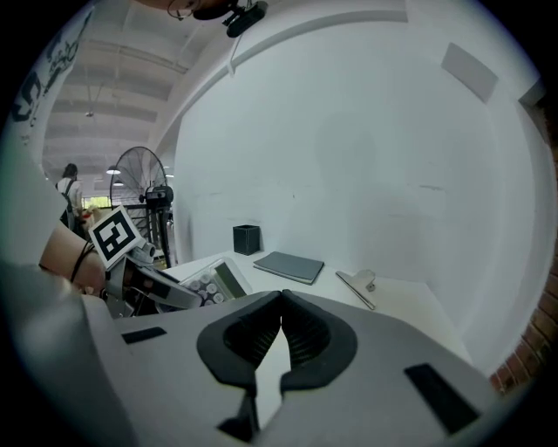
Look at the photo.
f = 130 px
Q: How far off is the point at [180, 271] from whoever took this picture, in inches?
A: The camera is 15.5 in from the point at [180, 271].
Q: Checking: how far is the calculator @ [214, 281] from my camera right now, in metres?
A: That's 0.194 m.
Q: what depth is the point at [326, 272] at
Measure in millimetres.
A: 433 mm or so.
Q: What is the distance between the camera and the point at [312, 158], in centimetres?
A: Maybe 47.9 cm.
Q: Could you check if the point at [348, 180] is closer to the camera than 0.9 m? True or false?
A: true
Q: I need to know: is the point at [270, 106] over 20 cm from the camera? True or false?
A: true
